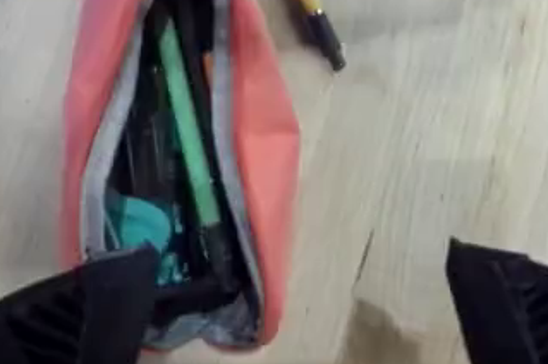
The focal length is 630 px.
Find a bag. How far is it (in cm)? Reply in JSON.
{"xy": [182, 150], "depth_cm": 30.7}
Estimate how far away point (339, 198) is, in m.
0.352
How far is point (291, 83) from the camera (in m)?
0.355
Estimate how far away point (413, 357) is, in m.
0.349
